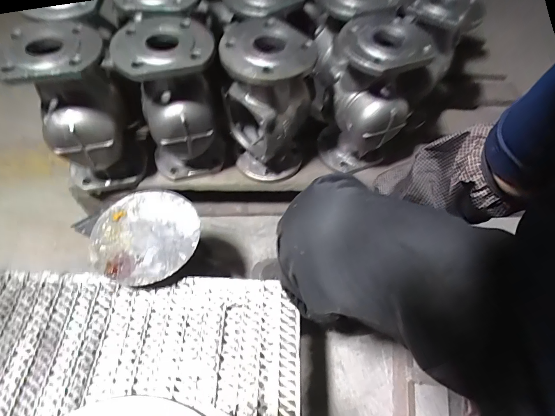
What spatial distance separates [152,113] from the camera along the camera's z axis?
553 millimetres

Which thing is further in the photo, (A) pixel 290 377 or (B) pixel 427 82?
(B) pixel 427 82

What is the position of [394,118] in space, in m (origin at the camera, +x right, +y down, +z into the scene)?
(0.218, -0.167, 0.588)

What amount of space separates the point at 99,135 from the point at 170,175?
163 millimetres

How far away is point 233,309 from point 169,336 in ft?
0.328

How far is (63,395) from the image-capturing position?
0.424 meters

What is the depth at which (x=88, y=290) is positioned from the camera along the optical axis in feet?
1.622

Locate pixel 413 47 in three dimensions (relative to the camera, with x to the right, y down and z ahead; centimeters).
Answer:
(22.4, -26.6, 52.2)

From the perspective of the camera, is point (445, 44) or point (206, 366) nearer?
point (206, 366)

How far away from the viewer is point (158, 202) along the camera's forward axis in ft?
1.790

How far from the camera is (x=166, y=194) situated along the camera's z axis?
556 millimetres

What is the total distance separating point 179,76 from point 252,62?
117 millimetres

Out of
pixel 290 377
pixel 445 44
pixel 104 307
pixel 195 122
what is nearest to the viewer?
pixel 290 377

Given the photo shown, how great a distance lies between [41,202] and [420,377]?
0.924 metres

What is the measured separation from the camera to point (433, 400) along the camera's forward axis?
0.610 meters

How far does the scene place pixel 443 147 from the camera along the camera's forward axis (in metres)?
0.370

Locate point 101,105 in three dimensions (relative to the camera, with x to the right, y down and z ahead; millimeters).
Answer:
(-305, -179, 550)

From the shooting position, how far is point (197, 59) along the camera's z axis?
48.3 centimetres

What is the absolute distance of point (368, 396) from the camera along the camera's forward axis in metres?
0.614

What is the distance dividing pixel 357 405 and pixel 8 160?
99.9 centimetres

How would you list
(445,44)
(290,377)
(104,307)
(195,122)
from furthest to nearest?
(445,44)
(195,122)
(104,307)
(290,377)

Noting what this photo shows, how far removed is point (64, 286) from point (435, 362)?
52.4 cm
